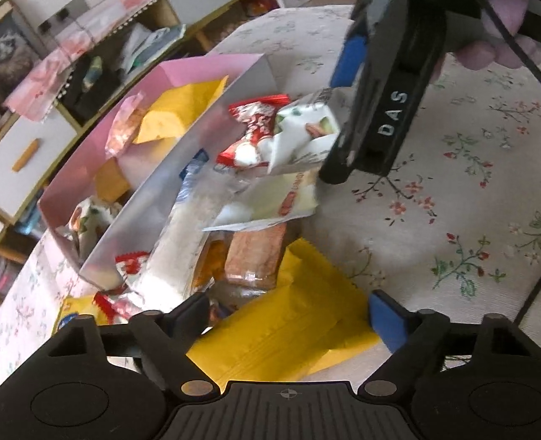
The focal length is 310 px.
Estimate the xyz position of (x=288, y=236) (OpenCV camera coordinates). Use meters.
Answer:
(0.011, 0.010, 0.188)

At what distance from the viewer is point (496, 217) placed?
0.150 m

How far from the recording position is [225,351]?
12.1 cm

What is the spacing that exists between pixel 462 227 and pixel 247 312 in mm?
129

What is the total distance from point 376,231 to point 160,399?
0.508 feet

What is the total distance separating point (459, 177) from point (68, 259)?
0.964 feet

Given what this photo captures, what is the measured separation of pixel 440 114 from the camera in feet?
0.696

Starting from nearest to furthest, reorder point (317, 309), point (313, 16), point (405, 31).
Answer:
point (405, 31)
point (317, 309)
point (313, 16)

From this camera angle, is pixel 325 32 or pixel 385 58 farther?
pixel 325 32

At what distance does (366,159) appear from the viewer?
14.3 centimetres

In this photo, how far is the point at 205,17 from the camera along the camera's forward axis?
3.436ft

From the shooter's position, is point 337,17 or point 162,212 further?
point 337,17

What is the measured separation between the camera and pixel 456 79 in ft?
0.752

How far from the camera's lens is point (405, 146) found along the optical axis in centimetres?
20.7

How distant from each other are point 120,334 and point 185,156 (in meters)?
0.179

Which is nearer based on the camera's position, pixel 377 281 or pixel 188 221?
pixel 377 281

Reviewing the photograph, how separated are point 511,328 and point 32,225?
3.870 feet

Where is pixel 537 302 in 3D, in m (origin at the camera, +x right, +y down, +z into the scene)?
(0.139, 0.044, 0.116)

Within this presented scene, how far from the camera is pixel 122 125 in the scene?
0.299 m

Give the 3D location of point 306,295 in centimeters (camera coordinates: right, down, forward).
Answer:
(1.5, 3.1, 12.6)

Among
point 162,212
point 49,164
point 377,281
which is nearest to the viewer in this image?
point 377,281

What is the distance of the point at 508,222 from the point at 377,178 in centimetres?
9.2

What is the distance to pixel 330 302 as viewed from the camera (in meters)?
0.126
